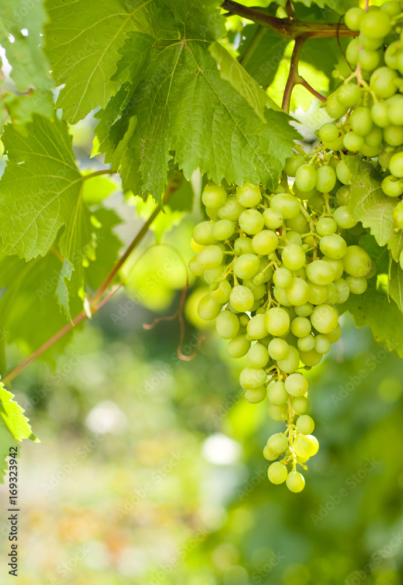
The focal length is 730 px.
1. does the grape leaf at pixel <241, 81> exceed 25 centimeters in distance from the camera
Yes
2. Guess how far the bunch of green grapes at pixel <280, 291> is from the lens. Use cm. Tell me briefly.
Maybe 44.2 centimeters.
3. What depth does the camera see pixel <182, 18> at? Use cm. Tell me briefly.
I'd estimate 46.4 centimeters.
4. What depth does the camera see pixel <283, 169> at? Use cm. Tell me briefly.
Depth: 46.1 centimeters.
5. Where along the depth axis is pixel <217, 96>, counting from the camera? Use cm. Tell me briefly.
I'd say 46.6 centimeters.
6. Check whether the distance from the camera to pixel <109, 69> exceeds 20 centimeters.
Yes
